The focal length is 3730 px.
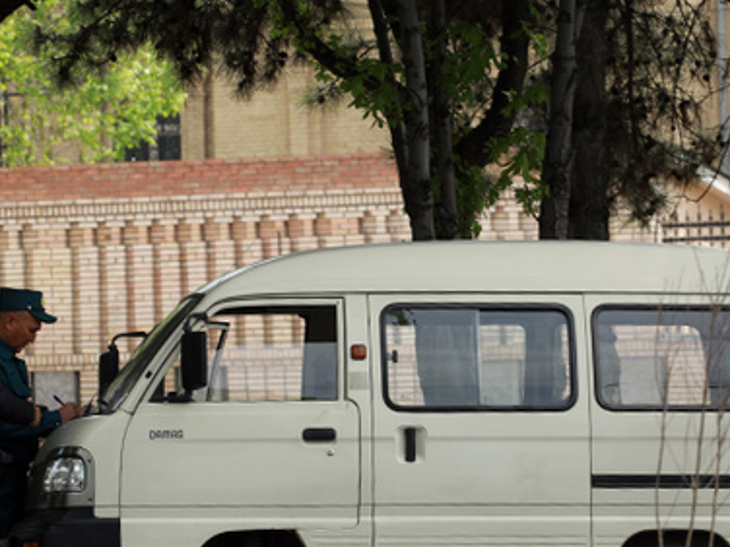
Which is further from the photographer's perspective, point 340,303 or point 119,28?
point 119,28

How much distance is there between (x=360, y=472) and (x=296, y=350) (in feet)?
2.41

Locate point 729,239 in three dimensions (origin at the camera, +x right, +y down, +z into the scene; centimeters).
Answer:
(466, -43, 4769)

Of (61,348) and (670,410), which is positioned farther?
(61,348)

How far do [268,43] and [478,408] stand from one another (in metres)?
13.1

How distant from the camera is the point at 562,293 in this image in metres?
18.2

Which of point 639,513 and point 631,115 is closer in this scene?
point 639,513

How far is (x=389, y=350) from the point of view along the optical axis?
17988mm

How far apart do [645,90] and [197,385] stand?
13.5 meters

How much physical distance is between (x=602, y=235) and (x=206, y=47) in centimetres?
516

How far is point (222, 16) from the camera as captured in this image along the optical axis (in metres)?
30.7

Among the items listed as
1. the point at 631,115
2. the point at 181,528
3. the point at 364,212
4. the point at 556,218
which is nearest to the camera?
the point at 181,528

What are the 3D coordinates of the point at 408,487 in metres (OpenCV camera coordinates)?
(0.21, 1.02, 17.73)

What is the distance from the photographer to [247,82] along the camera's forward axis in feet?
102

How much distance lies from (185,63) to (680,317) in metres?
13.0

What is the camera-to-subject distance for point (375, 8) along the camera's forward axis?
82.8ft

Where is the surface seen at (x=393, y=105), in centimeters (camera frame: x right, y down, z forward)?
(18, -109, 2416)

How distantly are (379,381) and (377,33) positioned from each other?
7.72 metres

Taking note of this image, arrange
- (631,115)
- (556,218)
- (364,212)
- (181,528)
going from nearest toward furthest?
(181,528) < (556,218) < (631,115) < (364,212)

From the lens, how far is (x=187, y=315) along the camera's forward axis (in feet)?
58.8

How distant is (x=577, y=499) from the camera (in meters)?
17.8

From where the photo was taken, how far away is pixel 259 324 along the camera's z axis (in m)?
18.1

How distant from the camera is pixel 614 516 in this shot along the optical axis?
17.8 m
